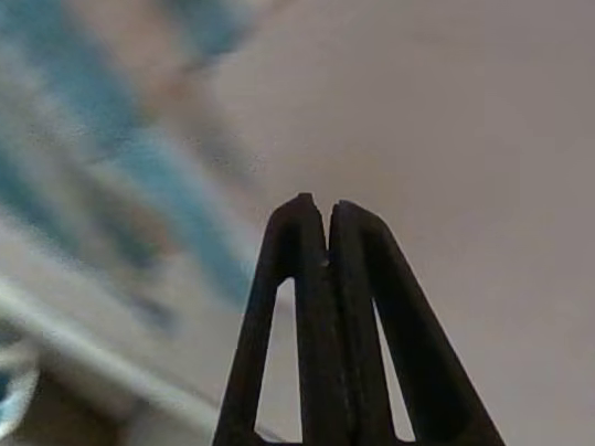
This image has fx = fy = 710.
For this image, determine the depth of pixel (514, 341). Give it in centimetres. Looks like 39.0 cm.
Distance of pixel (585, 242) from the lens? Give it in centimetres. About 41.1 cm from the camera.
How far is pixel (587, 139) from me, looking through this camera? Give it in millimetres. I'd say 450 mm.
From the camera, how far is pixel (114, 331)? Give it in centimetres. Roughly 48.4 cm.
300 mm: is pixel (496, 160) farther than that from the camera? Yes.
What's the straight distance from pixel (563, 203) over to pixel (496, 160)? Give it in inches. Straight line: 2.1 in.
